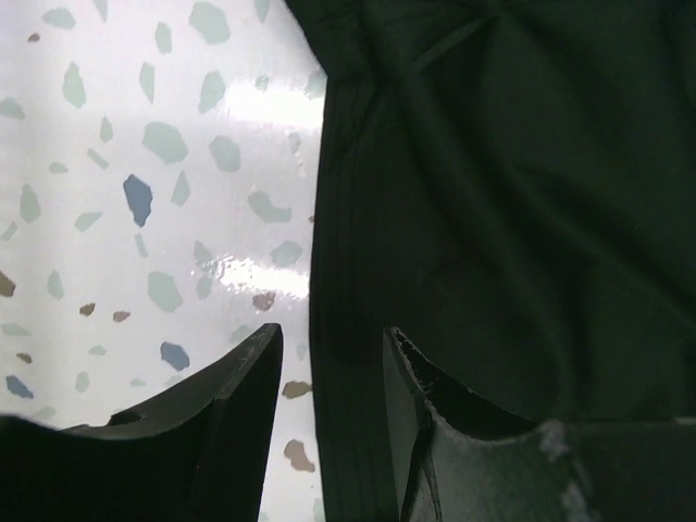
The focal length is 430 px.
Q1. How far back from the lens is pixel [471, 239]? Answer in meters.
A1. 0.170 meters

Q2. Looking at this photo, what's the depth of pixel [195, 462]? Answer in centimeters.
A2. 6.5 centimeters

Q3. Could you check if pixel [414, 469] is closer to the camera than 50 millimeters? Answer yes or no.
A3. no

